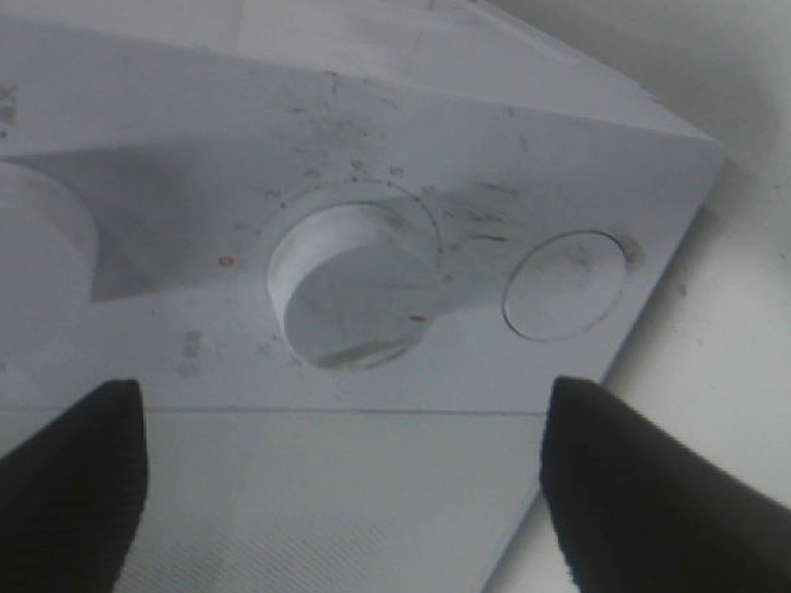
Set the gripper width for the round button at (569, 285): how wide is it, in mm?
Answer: 35 millimeters
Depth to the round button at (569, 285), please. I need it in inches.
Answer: 7.4 inches
